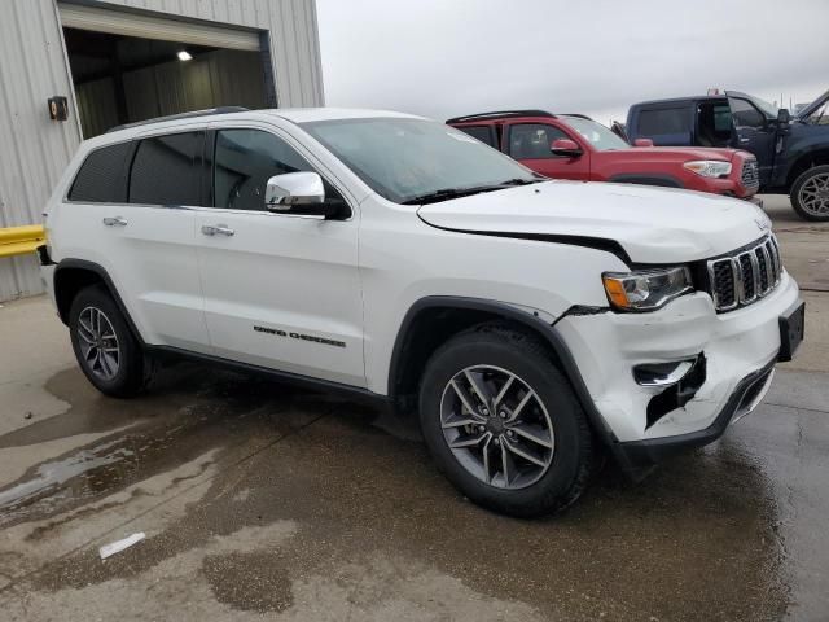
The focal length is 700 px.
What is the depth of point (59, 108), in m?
8.727
